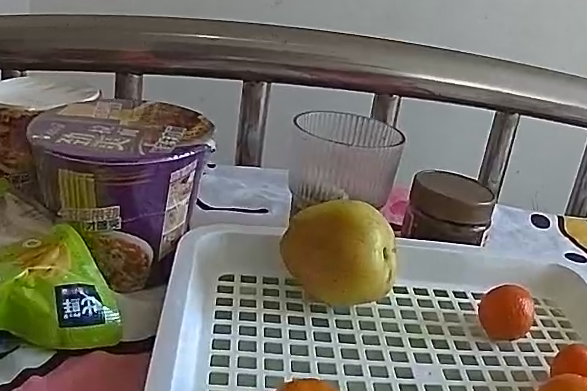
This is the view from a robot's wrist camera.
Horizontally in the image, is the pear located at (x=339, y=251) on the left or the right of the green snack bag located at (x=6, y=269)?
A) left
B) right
B) right
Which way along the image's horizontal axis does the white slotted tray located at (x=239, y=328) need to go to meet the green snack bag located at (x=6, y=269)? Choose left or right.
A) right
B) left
B) left
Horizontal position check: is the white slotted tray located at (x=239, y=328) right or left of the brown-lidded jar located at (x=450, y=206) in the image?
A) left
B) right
A) left
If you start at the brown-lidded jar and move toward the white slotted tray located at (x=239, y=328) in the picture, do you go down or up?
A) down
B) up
A) down
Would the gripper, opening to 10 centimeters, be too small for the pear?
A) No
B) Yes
A) No
